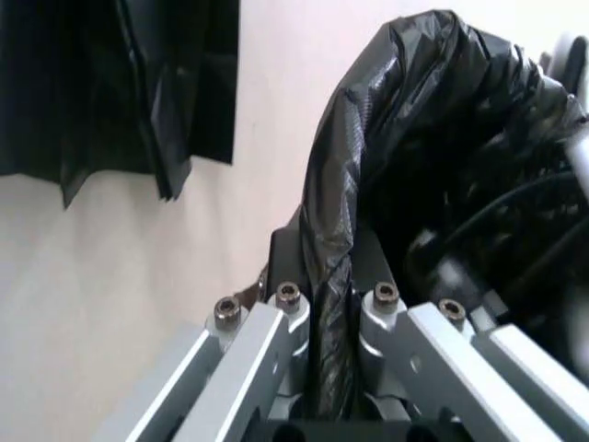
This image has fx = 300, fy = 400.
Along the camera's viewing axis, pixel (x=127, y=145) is 0.38 metres out.
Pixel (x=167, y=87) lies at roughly 0.35 metres from the camera.
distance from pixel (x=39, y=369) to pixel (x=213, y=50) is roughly 0.40 metres
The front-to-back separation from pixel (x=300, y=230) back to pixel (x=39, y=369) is 0.28 metres.
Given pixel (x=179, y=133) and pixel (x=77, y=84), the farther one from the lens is pixel (x=179, y=133).
